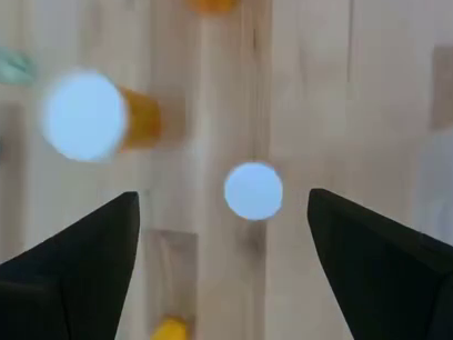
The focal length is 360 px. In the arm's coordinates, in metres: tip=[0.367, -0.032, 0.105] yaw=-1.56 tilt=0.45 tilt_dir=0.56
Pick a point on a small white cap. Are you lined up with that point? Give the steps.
Small white cap: at (253, 190)
Going straight down, the gripper lands at: (241, 189)
Error right in the image ≈ 0.005 m
Error up in the image ≈ -0.001 m
Image right, in the arm's axes = (cos(yaw), sin(yaw)) = (cos(-1.56), sin(-1.56)) = (0.011, -1.000)
Image up, in the arm's axes = (-sin(yaw), cos(yaw)) = (1.000, 0.011)
Move = error right × image right + error up × image up = 0.005 × (0.011, -1.000) + (-0.001) × (1.000, 0.011) = (-0.001, -0.005) m
Goal = tip + move = (0.367, -0.032) + (-0.001, -0.005) = (0.366, -0.037) m
Length of the move = √((-0.001)² + (-0.005)²) = 0.005 m
Lined up (within 0.02 m)? 0.005 < 0.02, so yes
